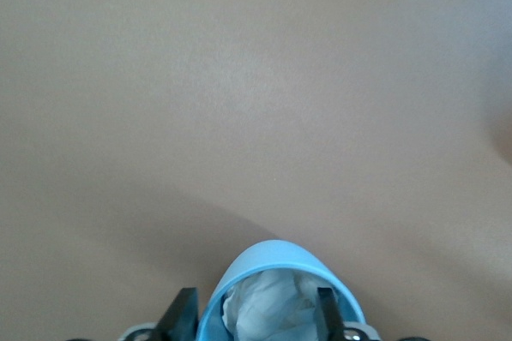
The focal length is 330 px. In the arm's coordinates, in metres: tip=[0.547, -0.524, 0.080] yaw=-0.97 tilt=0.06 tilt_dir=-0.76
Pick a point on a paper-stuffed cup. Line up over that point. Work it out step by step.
Paper-stuffed cup: at (275, 316)
Spot straight below the gripper: (256, 288)
Gap right in the image ≈ 0.010 m
Gap up in the image ≈ -0.015 m
Image right, in the arm's axes = (cos(yaw), sin(yaw)) = (cos(-0.97), sin(-0.97)) = (0.565, -0.825)
Image up, in the arm's axes = (-sin(yaw), cos(yaw)) = (0.825, 0.565)
Move = gap right × image right + gap up × image up = 0.010 × (0.565, -0.825) + (-0.015) × (0.825, 0.565) = (-0.007, -0.017) m
Goal = tip + move = (0.547, -0.524) + (-0.007, -0.017) = (0.540, -0.541) m
Distance to move = √((-0.007)² + (-0.017)²) = 0.018 m
Lined up to begin with (within 0.02 m)? 0.018 < 0.02, so yes
